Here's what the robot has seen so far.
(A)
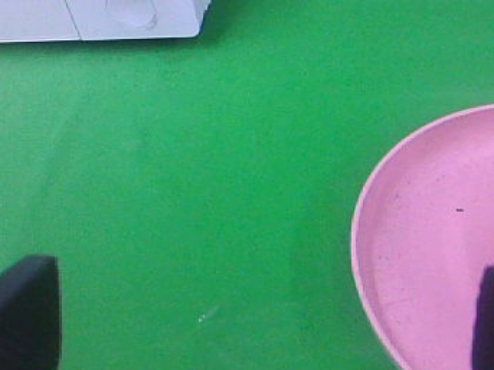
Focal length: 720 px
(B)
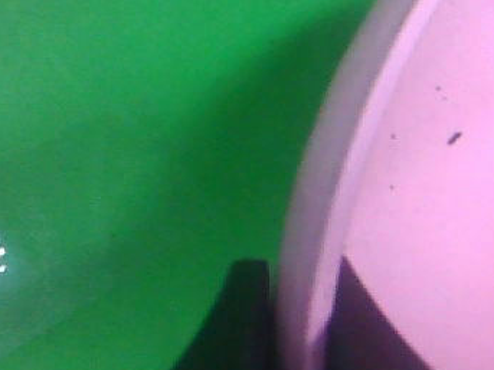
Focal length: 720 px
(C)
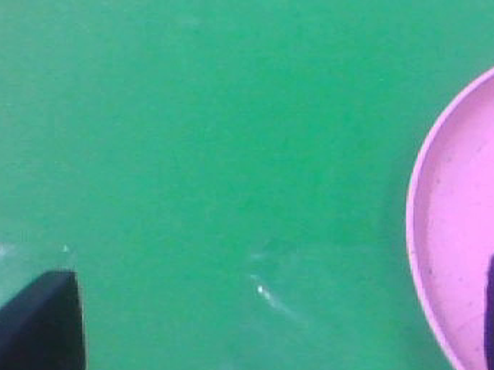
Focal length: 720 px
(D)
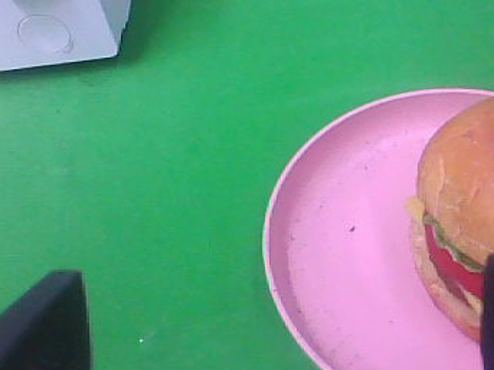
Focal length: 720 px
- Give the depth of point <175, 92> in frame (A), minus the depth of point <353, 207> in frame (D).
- 0.084 meters
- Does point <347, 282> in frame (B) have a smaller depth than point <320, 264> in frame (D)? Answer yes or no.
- yes
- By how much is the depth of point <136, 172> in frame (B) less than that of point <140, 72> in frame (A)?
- 0.266 meters
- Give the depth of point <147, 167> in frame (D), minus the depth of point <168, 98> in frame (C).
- 0.079 meters
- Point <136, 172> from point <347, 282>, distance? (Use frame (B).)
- 0.167 meters
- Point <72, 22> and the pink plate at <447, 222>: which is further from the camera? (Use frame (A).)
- point <72, 22>
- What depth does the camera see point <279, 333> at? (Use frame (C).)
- 0.343 meters
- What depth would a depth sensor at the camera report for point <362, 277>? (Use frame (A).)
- 0.374 meters
